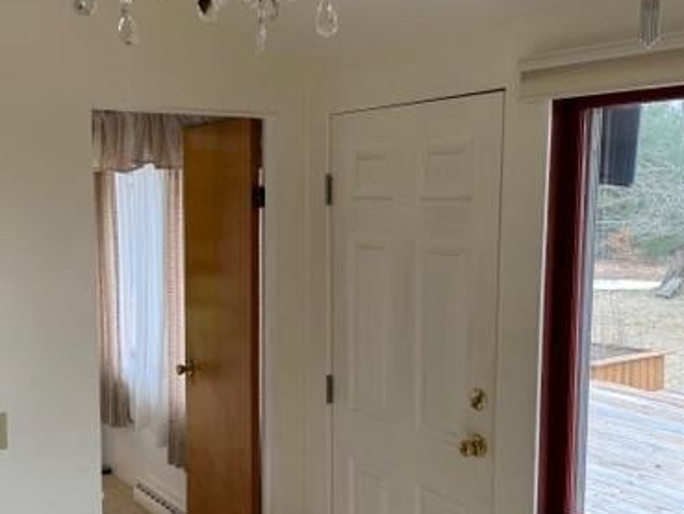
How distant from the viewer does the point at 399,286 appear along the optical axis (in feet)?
8.85

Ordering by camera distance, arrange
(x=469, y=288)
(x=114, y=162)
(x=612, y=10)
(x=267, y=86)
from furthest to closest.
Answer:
(x=114, y=162) → (x=267, y=86) → (x=469, y=288) → (x=612, y=10)

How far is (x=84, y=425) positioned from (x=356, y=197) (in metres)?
1.16

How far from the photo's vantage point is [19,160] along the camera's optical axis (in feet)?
7.89

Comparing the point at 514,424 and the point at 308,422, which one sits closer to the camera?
the point at 514,424

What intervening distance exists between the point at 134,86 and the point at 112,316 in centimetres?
213

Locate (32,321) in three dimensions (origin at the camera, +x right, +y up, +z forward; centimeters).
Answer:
(-93, -19, 245)

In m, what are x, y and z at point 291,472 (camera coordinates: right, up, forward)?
(-0.19, -0.81, 3.13)

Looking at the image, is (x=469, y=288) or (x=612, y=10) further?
(x=469, y=288)

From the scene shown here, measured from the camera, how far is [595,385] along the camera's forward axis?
2.25 meters

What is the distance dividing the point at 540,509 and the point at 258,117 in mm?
1596

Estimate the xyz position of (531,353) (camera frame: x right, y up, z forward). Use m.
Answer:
(0.51, -0.26, 2.29)

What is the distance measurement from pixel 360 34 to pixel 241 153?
67 centimetres

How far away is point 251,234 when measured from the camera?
3074 millimetres

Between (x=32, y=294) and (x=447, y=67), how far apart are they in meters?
1.40

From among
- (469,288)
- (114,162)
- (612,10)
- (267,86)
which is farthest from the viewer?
(114,162)

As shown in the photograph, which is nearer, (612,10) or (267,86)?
(612,10)

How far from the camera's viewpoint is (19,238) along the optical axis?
2413 mm

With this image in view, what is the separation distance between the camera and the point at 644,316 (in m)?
2.13

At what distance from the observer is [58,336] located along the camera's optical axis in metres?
2.50

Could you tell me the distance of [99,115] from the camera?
3.74 metres

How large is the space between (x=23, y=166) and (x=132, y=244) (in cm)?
182

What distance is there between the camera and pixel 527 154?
228cm
